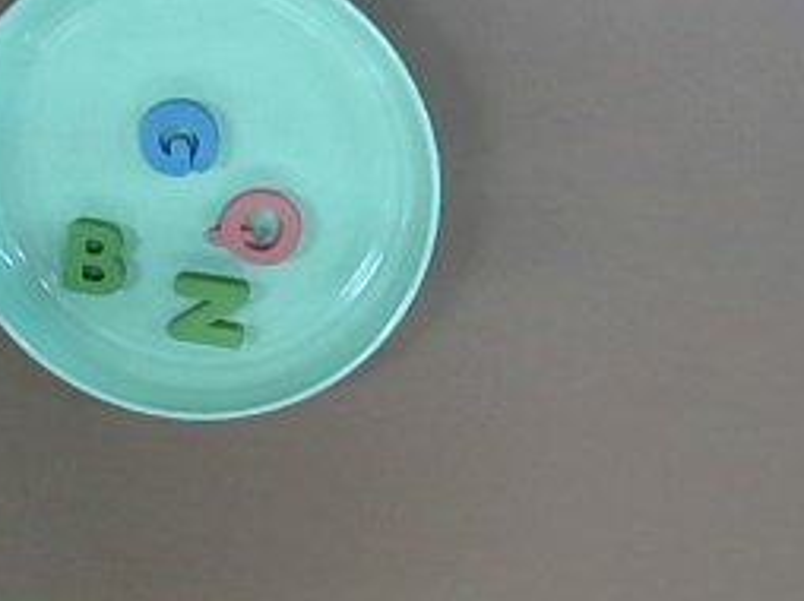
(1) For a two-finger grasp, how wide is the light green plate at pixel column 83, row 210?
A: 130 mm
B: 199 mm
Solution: B
